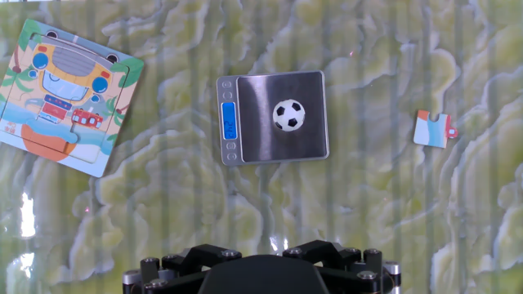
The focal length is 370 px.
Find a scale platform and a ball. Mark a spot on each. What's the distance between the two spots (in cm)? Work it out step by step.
Scale platform: at (271, 104), depth: about 44.2 cm
Ball: at (289, 111), depth: about 40.4 cm
Gap in the image plane: about 2.2 cm
Depth gap = 44.2 - 40.4 = 3.8 cm
Straight-line distance = sqrt(gap in the image plane^2 + depth gap^2) = sqrt(2.2^2 + 3.8^2) = 4.4 cm
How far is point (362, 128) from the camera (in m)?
0.46
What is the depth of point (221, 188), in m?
0.46
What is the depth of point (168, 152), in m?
0.45
